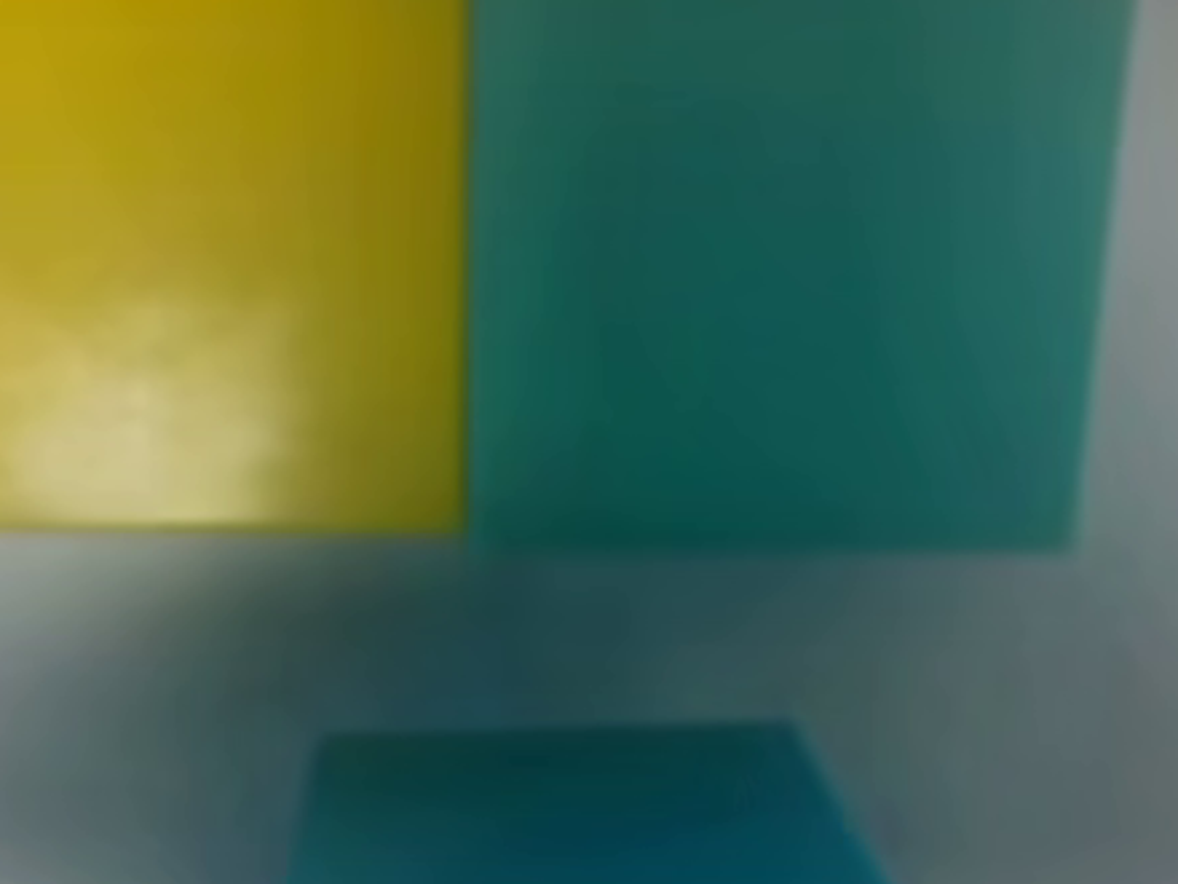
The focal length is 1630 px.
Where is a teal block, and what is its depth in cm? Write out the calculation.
Pixel: (788, 215)
Edge pixels: (472, 262), (1101, 262)
Size in pixels = 1101 − 472 = 629 px
Actual size ≈ 3.8 cm
Depth = focal length × actual size ÷ size in pixels = 1630 × 3.8 ÷ 629 = 9.8 cm
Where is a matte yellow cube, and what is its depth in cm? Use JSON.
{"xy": [129, 229], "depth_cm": 9.7}
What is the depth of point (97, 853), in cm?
14.9
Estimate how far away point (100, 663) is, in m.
0.145
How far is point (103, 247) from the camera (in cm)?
9.7
